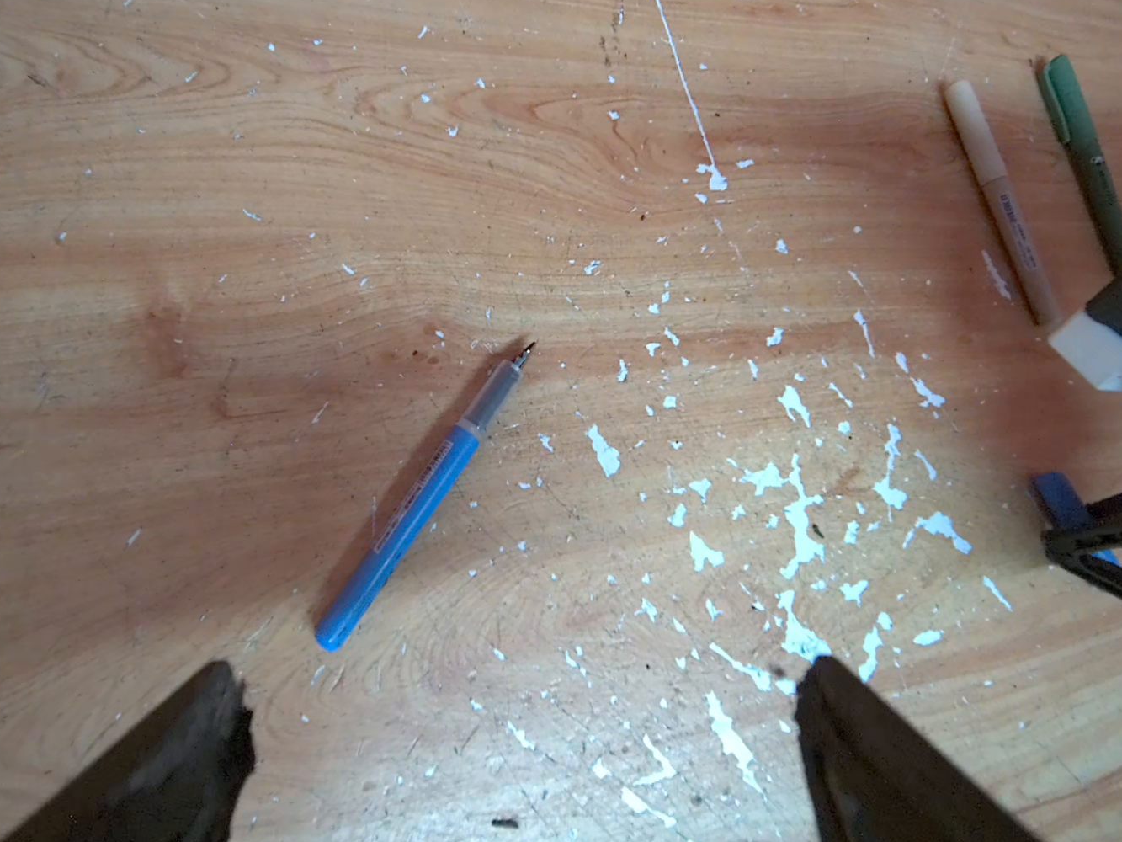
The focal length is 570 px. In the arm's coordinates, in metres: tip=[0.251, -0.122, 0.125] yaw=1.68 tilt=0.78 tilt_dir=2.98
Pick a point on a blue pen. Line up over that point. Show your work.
Blue pen: at (417, 493)
Going straight down, the gripper lands at: (425, 614)
Error right in the image: about -0.005 m
Error up in the image: about 0.038 m
Image right, in the arm's axes = (cos(yaw), sin(yaw)) = (cos(1.68), sin(1.68)) = (-0.109, 0.994)
Image up, in the arm's axes = (-sin(yaw), cos(yaw)) = (-0.994, -0.109)
Move = error right * image right + error up * image up = -0.005 * (-0.109, 0.994) + 0.038 * (-0.994, -0.109) = (-0.037, -0.009) m
Goal = tip + move = (0.251, -0.122) + (-0.037, -0.009) = (0.214, -0.131) m
Distance to move = sqrt((-0.037)^2 + (-0.009)^2) = 0.038 m
Already lined up (within 0.02 m)? 0.038 >= 0.02, so no
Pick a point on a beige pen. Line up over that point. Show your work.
Beige pen: at (998, 201)
Going straight down, the gripper lands at: (425, 614)
Error right in the image: about 0.309 m
Error up in the image: about 0.189 m
Image right, in the arm's axes = (cos(yaw), sin(yaw)) = (cos(1.68), sin(1.68)) = (-0.109, 0.994)
Image up, in the arm's axes = (-sin(yaw), cos(yaw)) = (-0.994, -0.109)
Move = error right * image right + error up * image up = 0.309 * (-0.109, 0.994) + 0.189 * (-0.994, -0.109) = (-0.222, 0.287) m
Goal = tip + move = (0.251, -0.122) + (-0.222, 0.287) = (0.029, 0.165) m
Distance to move = sqrt((-0.222)^2 + 0.287^2) = 0.363 m
Already lined up (within 0.02 m)? 0.363 >= 0.02, so no
